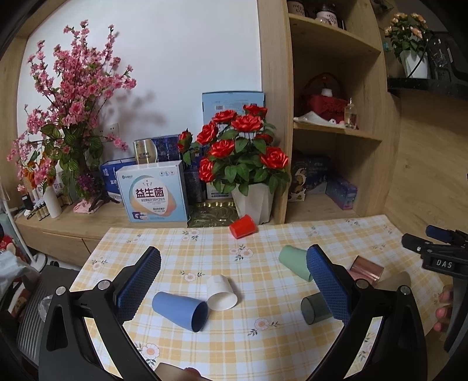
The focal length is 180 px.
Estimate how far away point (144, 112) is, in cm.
76.1
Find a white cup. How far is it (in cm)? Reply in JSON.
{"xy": [221, 298], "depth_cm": 32.9}
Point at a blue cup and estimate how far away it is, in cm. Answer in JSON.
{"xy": [187, 312], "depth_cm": 26.2}
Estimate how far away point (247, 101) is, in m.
0.695
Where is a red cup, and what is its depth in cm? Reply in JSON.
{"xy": [244, 226], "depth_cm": 54.7}
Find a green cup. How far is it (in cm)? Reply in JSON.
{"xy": [291, 257], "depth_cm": 40.9}
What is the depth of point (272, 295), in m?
0.361
